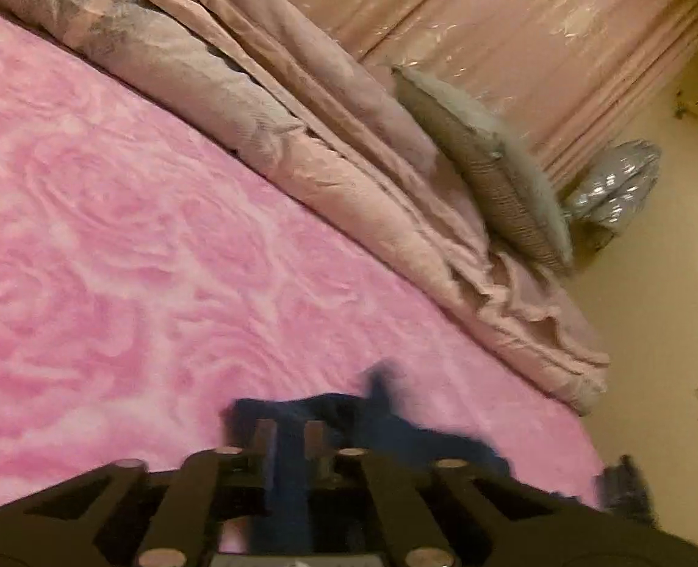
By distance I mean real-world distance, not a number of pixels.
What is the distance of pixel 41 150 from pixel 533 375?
0.963 m

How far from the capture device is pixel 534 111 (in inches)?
73.26

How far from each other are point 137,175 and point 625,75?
7.743 feet

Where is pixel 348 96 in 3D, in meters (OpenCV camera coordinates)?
(0.004, -0.232, 0.530)

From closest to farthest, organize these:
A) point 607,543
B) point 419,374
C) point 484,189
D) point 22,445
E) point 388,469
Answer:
point 607,543, point 388,469, point 22,445, point 419,374, point 484,189

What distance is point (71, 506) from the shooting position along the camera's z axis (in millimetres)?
66

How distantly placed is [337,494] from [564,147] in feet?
7.463

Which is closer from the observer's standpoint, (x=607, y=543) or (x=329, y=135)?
(x=607, y=543)

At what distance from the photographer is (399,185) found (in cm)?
60.4

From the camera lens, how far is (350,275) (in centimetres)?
51.1

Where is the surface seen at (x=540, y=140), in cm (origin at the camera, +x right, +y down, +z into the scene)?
(91.2, -68.3, 194.7)

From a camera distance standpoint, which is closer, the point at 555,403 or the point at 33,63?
the point at 33,63

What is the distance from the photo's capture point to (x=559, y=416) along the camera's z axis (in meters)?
0.991

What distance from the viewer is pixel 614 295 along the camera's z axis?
2.024 metres

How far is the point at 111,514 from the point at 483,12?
6.492 feet

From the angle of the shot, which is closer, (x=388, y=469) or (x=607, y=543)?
(x=607, y=543)

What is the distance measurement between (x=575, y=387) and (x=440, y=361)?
699mm

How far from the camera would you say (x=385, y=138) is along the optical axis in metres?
0.572

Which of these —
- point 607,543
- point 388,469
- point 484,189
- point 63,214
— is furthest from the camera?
point 484,189

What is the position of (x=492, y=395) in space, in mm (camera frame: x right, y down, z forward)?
(217, 162, 643)

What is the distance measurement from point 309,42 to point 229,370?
425 millimetres

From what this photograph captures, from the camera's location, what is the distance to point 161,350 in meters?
0.203

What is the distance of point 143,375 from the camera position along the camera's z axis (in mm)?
182
